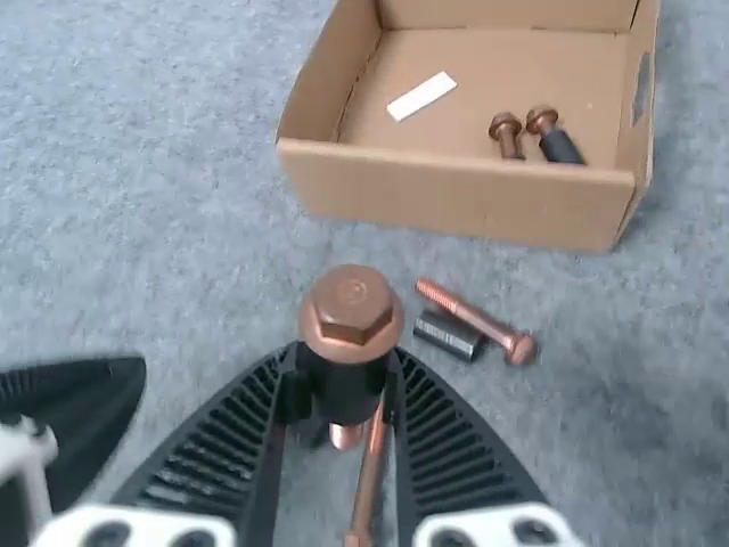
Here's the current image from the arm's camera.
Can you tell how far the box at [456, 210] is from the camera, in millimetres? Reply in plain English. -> From the viewpoint of this photo, the box at [456, 210] is 284 mm away.
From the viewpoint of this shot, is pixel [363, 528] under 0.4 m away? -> yes
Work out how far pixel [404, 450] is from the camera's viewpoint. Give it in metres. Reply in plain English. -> Pixel [404, 450] is at a depth of 0.097 m.
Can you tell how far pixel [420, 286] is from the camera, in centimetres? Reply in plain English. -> The distance between the lens and pixel [420, 286] is 29.3 cm.
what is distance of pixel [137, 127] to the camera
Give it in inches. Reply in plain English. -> The range from the camera to pixel [137, 127] is 16.5 in.
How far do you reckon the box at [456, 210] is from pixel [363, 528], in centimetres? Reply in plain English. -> The box at [456, 210] and pixel [363, 528] sit about 16.7 cm from each other.
